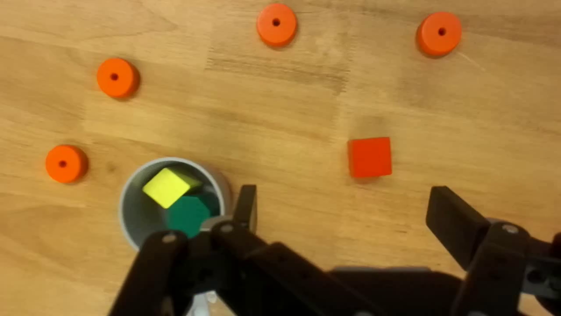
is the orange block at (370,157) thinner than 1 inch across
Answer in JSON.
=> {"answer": false}
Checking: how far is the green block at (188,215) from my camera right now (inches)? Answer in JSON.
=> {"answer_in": 10.7}
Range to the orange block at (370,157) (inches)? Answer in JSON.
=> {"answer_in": 10.9}
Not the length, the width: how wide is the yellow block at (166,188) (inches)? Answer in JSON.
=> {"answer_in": 1.3}
